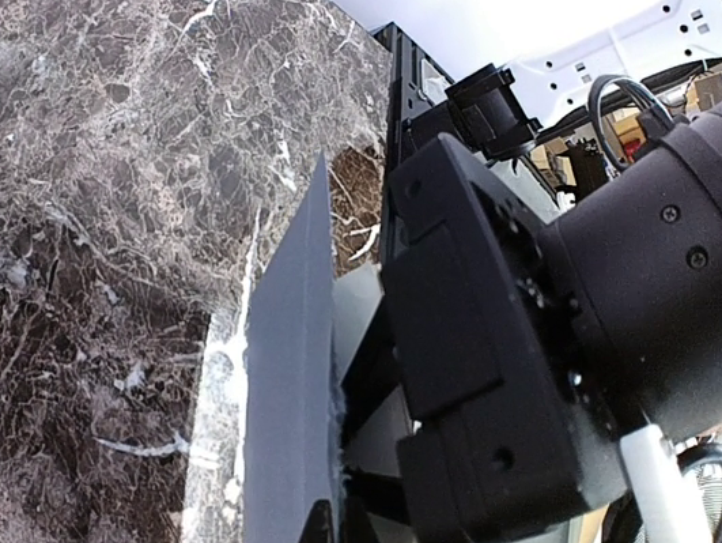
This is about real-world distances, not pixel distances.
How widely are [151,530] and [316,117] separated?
0.335 meters

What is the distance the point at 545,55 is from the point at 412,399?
1.166 ft

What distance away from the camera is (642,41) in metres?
0.269

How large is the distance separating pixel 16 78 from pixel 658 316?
0.998ft

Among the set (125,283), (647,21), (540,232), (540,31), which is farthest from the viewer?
(540,31)

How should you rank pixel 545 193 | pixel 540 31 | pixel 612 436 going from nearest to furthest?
1. pixel 612 436
2. pixel 540 31
3. pixel 545 193

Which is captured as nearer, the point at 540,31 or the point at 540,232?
the point at 540,232

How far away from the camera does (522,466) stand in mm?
51

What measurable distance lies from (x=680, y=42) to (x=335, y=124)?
29.7 centimetres

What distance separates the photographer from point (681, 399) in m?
0.064

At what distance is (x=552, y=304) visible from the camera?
0.074 m

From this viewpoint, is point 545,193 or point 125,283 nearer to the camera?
point 125,283

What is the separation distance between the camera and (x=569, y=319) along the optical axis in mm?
73

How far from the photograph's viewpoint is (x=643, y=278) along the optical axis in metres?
0.066

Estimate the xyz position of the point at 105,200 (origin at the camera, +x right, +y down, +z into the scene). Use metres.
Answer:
(-0.142, -0.039, 0.231)

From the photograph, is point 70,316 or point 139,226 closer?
point 70,316

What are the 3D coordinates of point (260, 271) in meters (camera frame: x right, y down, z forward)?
(-0.065, 0.000, 0.298)

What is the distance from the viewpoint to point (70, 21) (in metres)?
0.233

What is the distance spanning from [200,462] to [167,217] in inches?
5.60

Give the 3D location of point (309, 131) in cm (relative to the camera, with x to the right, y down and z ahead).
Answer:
(-4.2, -11.6, 37.5)

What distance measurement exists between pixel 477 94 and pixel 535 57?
0.063 meters

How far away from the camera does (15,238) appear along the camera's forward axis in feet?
0.613

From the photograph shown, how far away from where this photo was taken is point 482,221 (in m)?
0.067
